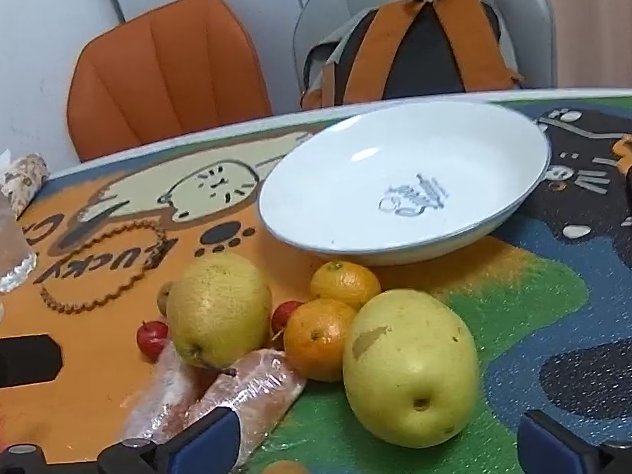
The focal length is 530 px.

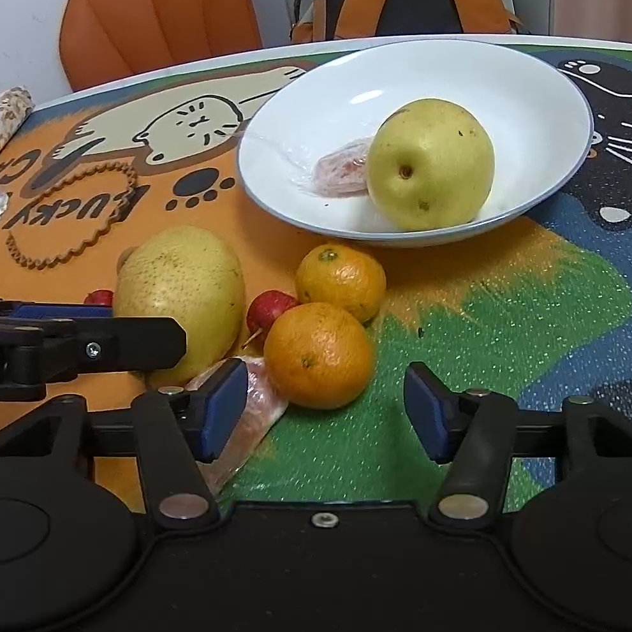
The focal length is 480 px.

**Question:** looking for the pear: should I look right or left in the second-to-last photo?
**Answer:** Left

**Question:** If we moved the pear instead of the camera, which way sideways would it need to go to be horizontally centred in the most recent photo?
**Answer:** Left

